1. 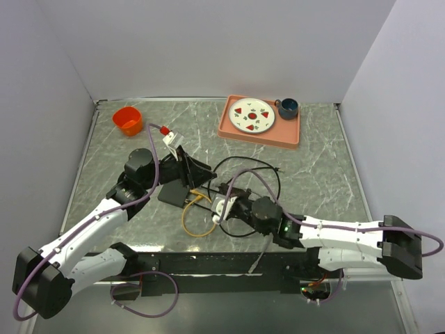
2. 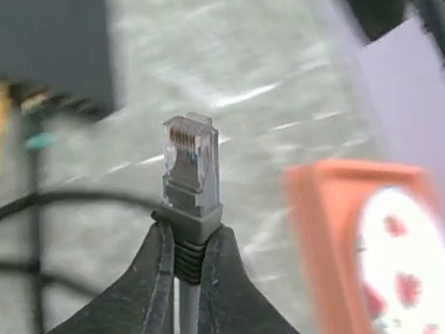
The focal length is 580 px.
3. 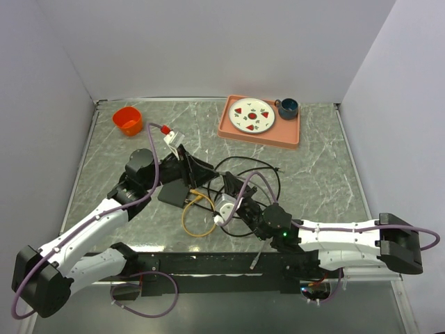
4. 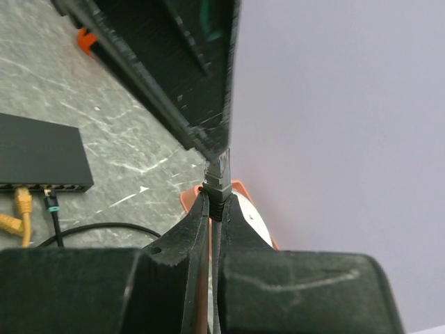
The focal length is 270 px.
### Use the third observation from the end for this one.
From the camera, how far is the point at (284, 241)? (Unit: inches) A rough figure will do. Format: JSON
{"answer_in": 20}

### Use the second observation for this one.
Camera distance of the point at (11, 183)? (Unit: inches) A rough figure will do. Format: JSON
{"answer_in": 13}

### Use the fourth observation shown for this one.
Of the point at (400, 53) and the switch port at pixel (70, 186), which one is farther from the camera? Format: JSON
{"answer": "point at (400, 53)"}

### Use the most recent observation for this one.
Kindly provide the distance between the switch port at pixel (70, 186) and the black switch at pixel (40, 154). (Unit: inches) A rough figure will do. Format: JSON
{"answer_in": 2}

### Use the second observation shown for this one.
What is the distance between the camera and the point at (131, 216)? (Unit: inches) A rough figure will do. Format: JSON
{"answer_in": 15}

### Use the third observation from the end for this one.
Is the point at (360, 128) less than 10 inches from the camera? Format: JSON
{"answer": false}

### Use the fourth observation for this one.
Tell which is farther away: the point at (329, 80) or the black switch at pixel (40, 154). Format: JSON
{"answer": "point at (329, 80)"}

